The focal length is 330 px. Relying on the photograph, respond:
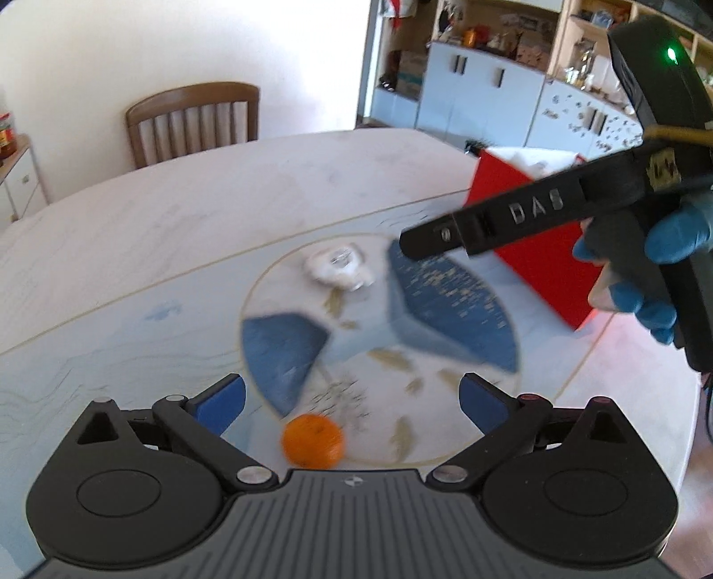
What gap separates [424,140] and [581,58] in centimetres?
182.4

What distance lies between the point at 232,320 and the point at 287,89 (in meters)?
1.10

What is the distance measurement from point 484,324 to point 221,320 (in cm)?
22.7

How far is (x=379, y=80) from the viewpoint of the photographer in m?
2.61

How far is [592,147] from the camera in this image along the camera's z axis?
1394 millimetres

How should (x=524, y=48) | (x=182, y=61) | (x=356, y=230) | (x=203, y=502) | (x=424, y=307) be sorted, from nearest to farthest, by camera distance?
(x=203, y=502) → (x=424, y=307) → (x=356, y=230) → (x=182, y=61) → (x=524, y=48)

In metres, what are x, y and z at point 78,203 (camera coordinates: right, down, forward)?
(-0.419, -0.139, 0.369)

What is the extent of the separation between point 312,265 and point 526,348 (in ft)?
0.68

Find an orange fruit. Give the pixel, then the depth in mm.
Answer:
(311,439), 172 mm

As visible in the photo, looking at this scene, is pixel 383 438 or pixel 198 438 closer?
pixel 198 438

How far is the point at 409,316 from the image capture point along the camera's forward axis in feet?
0.92

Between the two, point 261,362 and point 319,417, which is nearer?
point 319,417

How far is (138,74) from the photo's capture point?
73.3 centimetres

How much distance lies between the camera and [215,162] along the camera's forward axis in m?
0.47

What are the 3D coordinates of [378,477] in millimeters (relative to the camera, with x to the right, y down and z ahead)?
(5, 36, 59)

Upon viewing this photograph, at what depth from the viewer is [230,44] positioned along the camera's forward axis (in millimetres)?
823

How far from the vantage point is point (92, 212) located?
352 millimetres

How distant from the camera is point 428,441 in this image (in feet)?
0.67
